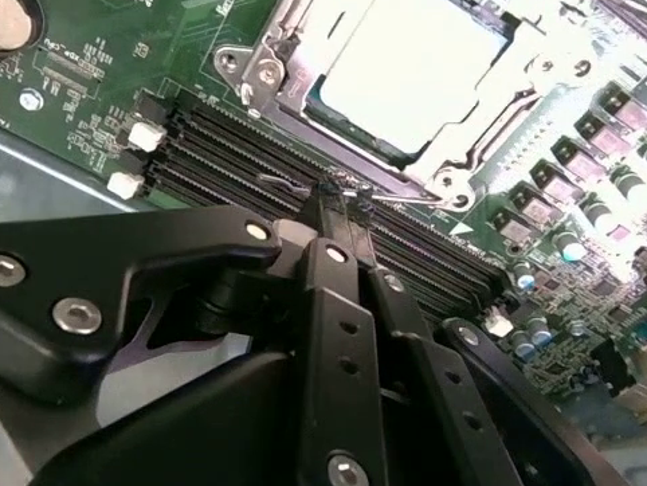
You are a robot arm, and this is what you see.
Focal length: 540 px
### Tell me which of the point at column 376, row 242 and the coin battery @ column 3, row 15 sits nearer to the lens. Reply in plain English.
The coin battery @ column 3, row 15 is closest.

### Tell me which of the point at column 634, row 306 and the point at column 459, row 61 sits nearer to the lens. Reply in plain English.
The point at column 459, row 61 is closest.

### Tell me which of the silvery cpu cover @ column 266, row 63 and the point at column 32, row 345 sits nearer to the lens. Reply in plain English.
The point at column 32, row 345 is closest.

### Depth estimate for the point at column 171, row 77, please. Reply in plain English.
It's about 17.0 centimeters away.

